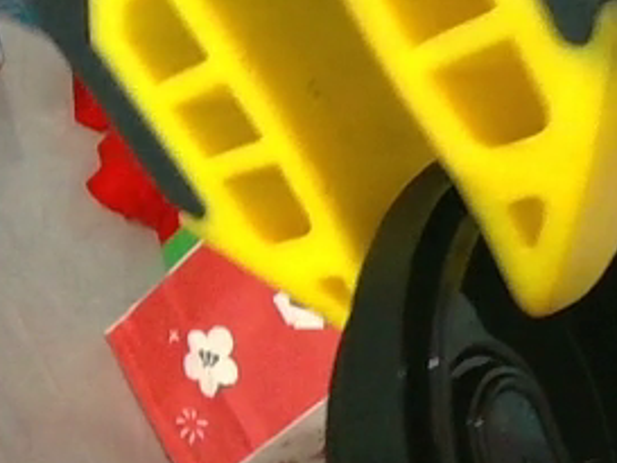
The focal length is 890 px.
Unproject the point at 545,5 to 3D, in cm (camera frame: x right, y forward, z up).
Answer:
(2.2, 8.2, 2.1)

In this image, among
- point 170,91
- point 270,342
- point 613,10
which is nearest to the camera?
point 613,10

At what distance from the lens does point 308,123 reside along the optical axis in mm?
106

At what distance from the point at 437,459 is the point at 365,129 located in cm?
4.4

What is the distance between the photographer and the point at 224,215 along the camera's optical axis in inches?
4.59

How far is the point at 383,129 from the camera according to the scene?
0.370 ft

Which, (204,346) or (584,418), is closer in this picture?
(584,418)

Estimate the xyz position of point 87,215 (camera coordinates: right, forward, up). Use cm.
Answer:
(-13.4, 58.3, 0.8)

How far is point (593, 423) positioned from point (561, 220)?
5.2 cm

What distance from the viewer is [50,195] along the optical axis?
57.3cm

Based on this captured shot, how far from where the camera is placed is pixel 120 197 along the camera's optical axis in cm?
59.5

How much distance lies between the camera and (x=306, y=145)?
0.106 metres

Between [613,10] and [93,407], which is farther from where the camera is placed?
[93,407]

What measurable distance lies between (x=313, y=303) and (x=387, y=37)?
0.129ft

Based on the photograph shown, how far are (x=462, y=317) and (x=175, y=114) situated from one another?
4.2cm

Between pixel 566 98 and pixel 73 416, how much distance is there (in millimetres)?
428

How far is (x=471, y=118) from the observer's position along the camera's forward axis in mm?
92

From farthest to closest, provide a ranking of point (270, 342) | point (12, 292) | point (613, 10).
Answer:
point (12, 292) → point (270, 342) → point (613, 10)

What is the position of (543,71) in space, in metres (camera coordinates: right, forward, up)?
(0.023, 0.084, 0.015)

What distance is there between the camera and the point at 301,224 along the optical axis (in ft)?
0.379

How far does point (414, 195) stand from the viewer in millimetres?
103

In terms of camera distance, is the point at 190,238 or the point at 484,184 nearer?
the point at 484,184
